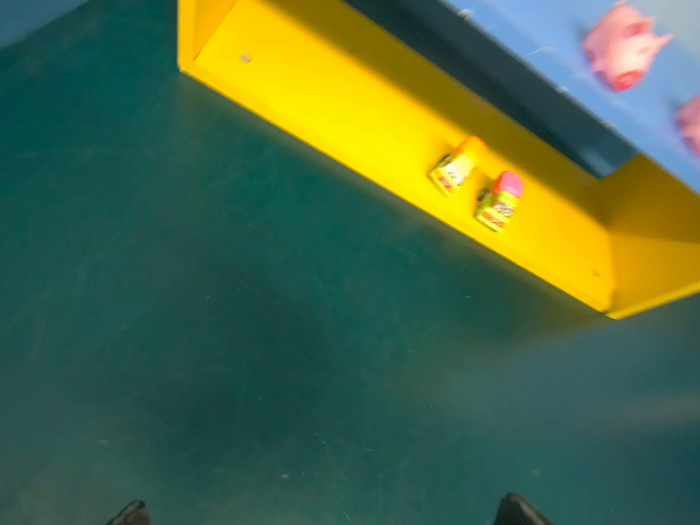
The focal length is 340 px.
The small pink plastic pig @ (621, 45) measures 41 mm across.
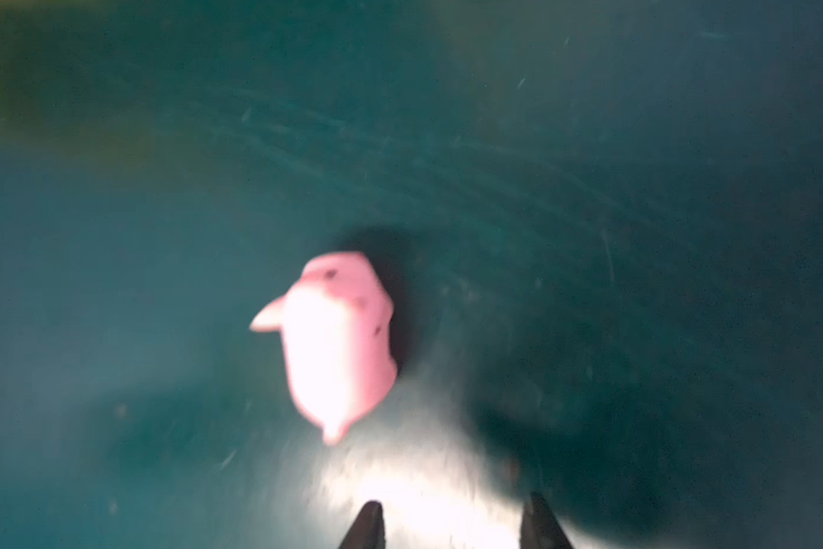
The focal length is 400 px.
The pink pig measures 34 mm across.
